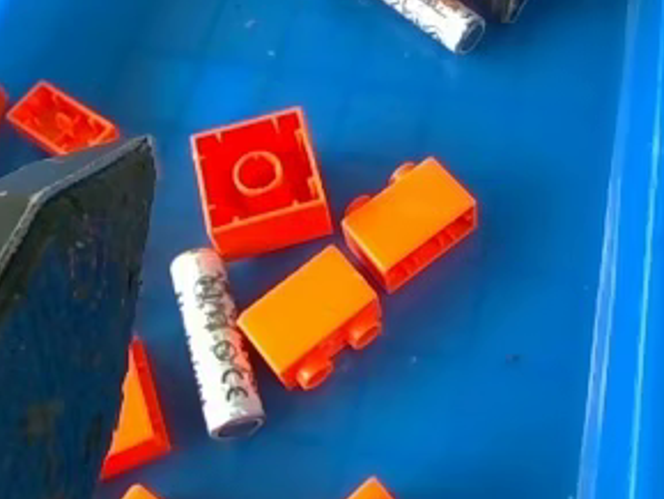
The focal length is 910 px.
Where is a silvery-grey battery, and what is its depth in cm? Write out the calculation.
Location: (198, 274)
Endpoints: (191, 252), (239, 434)
Apparent size = sqrt((239 - 191)^2 + (434 - 252)^2) = 188 px
Actual size ≈ 4.5 cm
Depth = focal length * actual size / apparent size = 910 * 4.5 / 188 = 21.8 cm
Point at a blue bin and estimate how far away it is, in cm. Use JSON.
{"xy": [520, 403], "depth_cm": 20.9}
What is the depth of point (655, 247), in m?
0.173
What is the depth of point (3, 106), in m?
0.263
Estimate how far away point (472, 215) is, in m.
0.226
